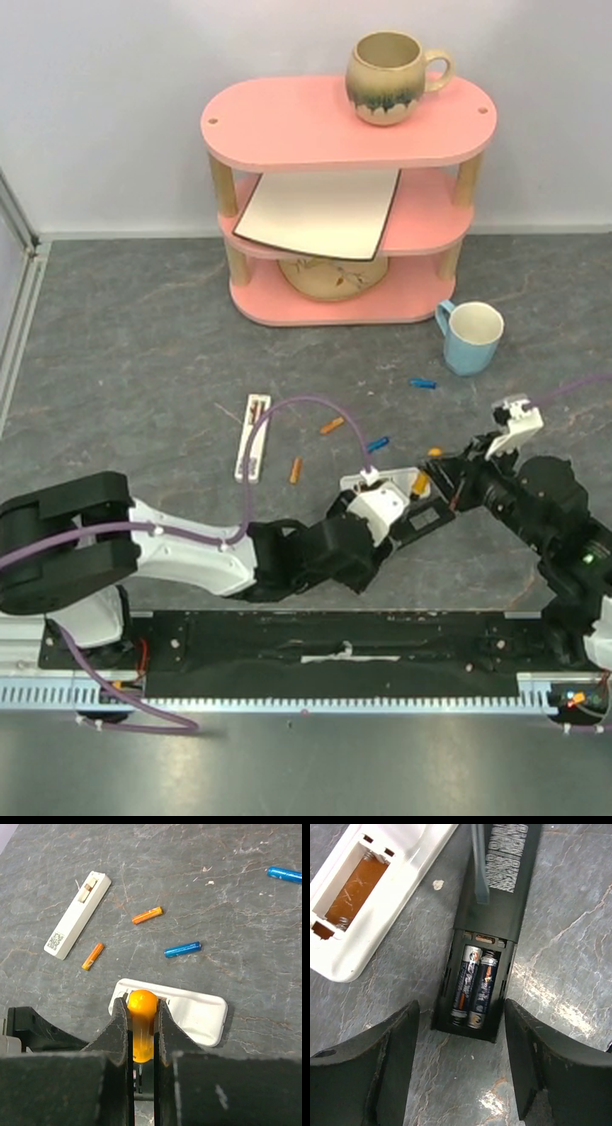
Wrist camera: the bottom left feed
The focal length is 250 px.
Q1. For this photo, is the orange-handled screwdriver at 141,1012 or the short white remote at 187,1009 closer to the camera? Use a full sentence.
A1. Looking at the orange-handled screwdriver at 141,1012 and the short white remote at 187,1009, the camera sits closer to the orange-handled screwdriver.

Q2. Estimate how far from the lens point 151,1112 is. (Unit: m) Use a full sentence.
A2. Point 151,1112 appears at a camera distance of 0.24 meters.

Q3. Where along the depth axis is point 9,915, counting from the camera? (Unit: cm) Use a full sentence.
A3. Point 9,915 appears at a camera distance of 50 centimeters.

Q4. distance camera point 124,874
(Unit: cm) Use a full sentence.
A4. The range from the camera to point 124,874 is 39 centimeters.

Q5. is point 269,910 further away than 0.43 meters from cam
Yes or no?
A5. No.

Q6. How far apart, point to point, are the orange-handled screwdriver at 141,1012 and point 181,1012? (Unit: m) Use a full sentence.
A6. A string stretched from the orange-handled screwdriver at 141,1012 to point 181,1012 would measure 0.13 meters.

